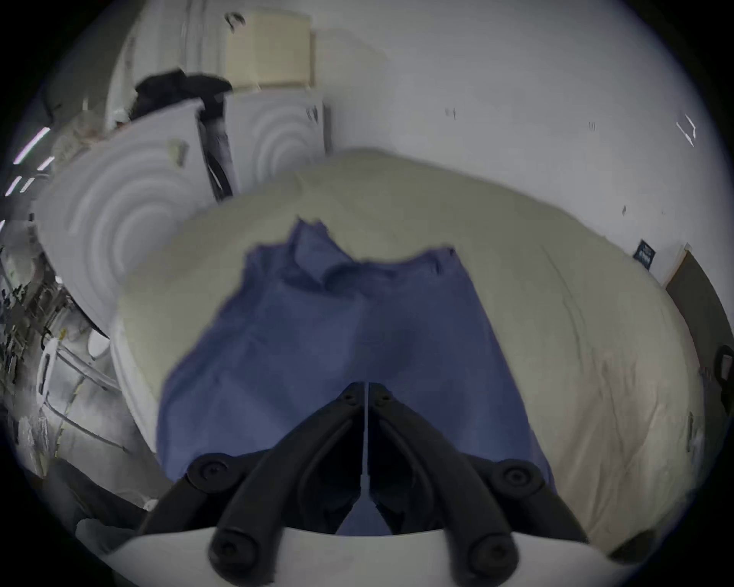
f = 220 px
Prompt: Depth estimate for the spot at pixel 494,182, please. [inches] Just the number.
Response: 22.4

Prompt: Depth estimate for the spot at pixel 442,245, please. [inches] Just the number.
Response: 11.6

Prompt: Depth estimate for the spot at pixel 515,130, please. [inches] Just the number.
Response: 23.4

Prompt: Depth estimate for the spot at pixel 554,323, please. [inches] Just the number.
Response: 8.4

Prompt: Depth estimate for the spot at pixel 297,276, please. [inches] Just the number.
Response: 9.9

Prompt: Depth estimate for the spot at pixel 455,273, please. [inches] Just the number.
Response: 10.0

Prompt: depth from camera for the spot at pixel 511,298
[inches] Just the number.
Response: 9.3

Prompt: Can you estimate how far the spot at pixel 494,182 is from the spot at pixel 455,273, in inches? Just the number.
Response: 21.9

